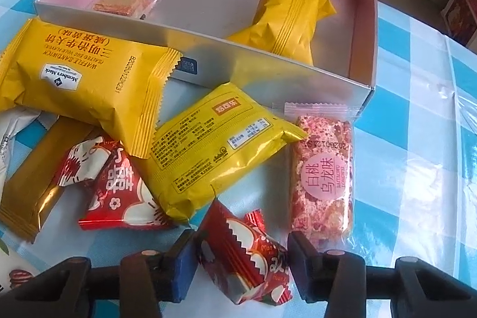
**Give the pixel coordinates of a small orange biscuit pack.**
122,1

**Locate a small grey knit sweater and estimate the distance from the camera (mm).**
I can't see the small grey knit sweater here.

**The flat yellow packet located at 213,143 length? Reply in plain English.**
75mm or so.

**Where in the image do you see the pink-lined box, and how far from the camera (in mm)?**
369,12, 246mm

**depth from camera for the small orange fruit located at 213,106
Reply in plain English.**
I'd need a view that shows the small orange fruit, and this one doesn't.

